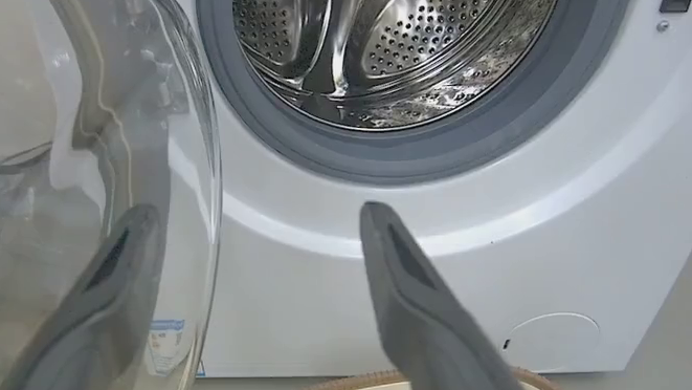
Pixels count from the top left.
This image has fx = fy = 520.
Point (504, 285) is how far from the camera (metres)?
0.580 metres
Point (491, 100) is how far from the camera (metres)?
0.502 metres
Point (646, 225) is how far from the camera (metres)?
0.544 metres
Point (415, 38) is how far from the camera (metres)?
0.783 metres
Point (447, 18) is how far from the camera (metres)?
0.747 metres
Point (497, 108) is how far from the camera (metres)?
0.496 metres
